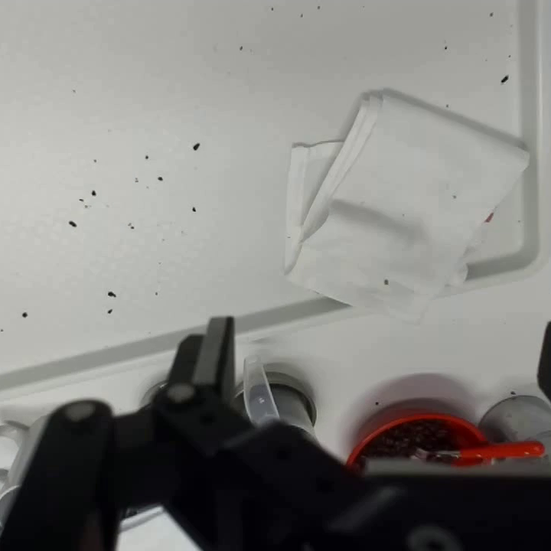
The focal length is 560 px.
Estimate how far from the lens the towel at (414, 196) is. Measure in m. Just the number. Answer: 0.502
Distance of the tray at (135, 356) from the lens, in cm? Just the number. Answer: 55.8
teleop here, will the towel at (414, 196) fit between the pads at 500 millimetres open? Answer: yes
